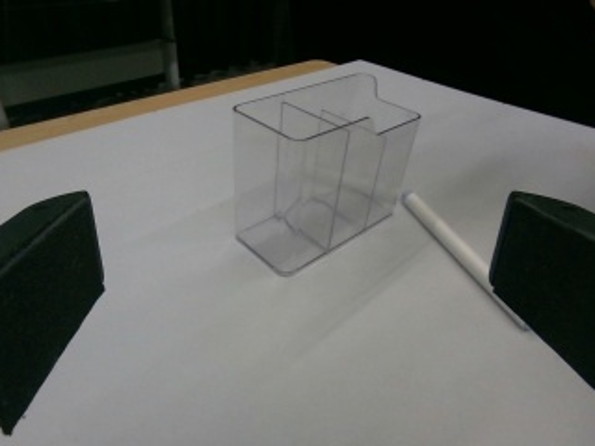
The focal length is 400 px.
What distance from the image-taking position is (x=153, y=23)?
1.901 meters

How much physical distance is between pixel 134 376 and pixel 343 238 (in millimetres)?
169

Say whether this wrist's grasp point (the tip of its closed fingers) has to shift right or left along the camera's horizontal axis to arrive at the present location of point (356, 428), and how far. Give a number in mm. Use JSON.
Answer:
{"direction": "right", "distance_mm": 26}

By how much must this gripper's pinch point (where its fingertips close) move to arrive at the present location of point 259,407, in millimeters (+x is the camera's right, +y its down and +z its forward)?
(-20, 85, 85)

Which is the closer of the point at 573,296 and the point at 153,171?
the point at 573,296

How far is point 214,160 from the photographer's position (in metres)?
0.397

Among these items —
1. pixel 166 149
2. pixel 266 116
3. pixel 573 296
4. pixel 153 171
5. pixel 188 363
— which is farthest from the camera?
pixel 166 149

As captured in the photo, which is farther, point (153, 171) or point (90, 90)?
point (90, 90)

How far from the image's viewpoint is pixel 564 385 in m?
0.225

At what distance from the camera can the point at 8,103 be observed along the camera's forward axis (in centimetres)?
144.7

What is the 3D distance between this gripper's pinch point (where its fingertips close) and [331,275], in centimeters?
17.2

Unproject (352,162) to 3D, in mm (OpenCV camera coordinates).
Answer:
(34, -38, 259)

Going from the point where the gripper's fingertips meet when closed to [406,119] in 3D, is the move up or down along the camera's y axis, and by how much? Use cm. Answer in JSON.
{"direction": "up", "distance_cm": 8.2}

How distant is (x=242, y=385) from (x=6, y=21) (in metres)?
1.939

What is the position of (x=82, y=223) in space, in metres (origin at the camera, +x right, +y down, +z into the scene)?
(-0.043, 0.000, 0.077)

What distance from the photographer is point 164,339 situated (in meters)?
0.226

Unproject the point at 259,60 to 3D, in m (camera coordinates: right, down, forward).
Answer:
(-0.253, -1.067, 2.619)

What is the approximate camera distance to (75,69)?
1.551 m

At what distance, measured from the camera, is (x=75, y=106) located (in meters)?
1.766

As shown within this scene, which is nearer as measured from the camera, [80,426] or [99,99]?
[80,426]

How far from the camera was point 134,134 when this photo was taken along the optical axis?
1.400ft

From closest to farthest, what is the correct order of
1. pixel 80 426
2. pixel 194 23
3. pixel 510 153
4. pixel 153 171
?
pixel 80 426
pixel 153 171
pixel 510 153
pixel 194 23

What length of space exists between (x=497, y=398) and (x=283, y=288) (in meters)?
0.132

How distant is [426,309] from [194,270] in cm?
15.4

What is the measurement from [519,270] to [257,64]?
9.066ft

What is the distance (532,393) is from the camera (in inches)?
8.65

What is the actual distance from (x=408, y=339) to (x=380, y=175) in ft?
0.375
